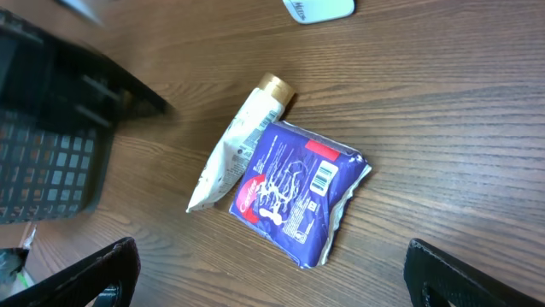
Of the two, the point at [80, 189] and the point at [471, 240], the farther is the point at [80, 189].
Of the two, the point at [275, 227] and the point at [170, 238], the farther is the point at [170, 238].
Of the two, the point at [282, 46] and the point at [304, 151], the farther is the point at [282, 46].
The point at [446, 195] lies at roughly 271 mm from the camera.
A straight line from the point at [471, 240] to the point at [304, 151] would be 176 mm long.
